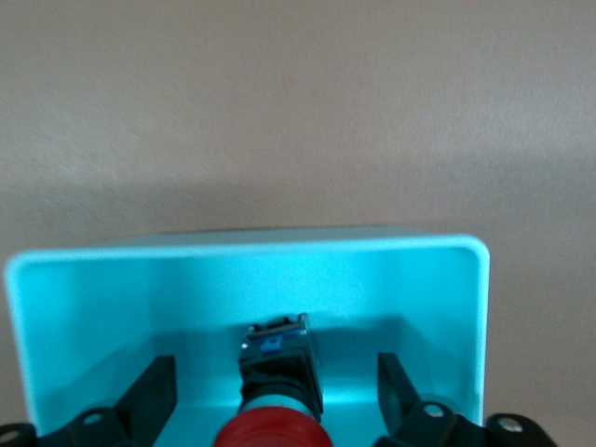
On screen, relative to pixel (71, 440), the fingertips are higher.
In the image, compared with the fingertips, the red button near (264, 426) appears lower.
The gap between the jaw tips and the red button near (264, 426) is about 2 inches.
